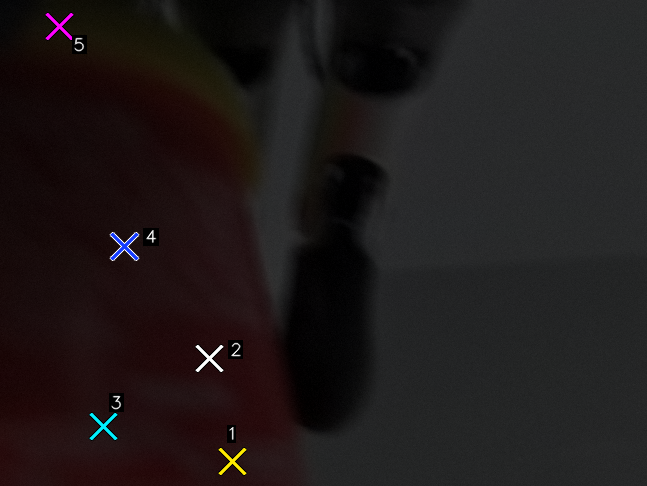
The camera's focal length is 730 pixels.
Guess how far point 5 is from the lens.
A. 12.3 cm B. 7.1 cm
B. 7.1 cm
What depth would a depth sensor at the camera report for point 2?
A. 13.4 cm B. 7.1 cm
B. 7.1 cm
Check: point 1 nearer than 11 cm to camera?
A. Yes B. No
A. Yes
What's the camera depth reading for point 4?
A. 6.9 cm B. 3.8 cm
A. 6.9 cm
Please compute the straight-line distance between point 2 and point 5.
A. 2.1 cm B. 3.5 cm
B. 3.5 cm
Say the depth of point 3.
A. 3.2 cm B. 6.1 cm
B. 6.1 cm
